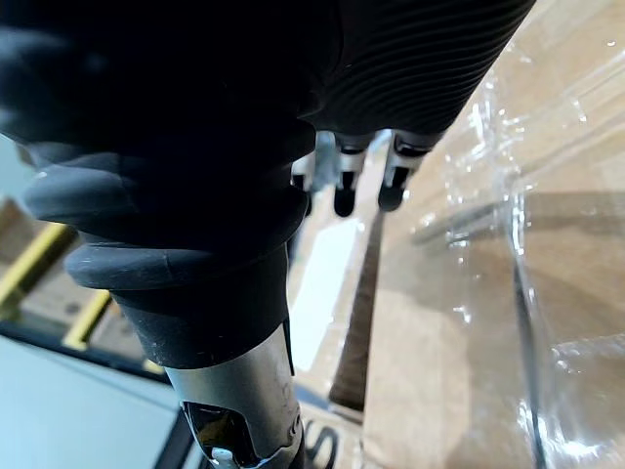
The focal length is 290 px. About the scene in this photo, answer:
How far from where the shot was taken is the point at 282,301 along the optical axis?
7.4cm

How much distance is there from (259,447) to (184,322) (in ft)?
0.166

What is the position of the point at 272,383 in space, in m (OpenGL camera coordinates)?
(-0.009, -0.037, -0.080)

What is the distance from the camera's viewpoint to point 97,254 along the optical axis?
0.173ft

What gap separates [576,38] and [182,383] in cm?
21.6

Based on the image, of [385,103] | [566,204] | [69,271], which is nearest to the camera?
[69,271]

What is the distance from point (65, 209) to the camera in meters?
0.047

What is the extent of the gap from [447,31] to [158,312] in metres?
0.080

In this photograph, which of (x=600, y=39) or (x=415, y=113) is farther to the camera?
(x=600, y=39)

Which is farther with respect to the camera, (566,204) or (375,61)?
(566,204)

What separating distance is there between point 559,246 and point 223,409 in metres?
0.132

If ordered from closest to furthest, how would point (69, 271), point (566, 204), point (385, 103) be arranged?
point (69, 271), point (385, 103), point (566, 204)

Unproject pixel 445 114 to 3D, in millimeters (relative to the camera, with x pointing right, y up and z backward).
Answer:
(39, 37, -82)

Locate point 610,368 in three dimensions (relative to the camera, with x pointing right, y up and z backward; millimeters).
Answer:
(95, -38, -91)

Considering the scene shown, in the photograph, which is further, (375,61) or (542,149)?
(542,149)

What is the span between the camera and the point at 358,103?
76 millimetres

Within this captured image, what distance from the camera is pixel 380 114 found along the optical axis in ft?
0.262

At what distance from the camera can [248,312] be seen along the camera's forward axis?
6.7 centimetres

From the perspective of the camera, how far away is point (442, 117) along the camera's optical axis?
0.084m

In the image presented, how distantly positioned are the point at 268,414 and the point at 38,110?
0.082m

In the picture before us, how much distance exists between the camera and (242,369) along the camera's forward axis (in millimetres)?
72

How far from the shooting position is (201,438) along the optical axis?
8.3cm

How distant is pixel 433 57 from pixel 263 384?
86mm
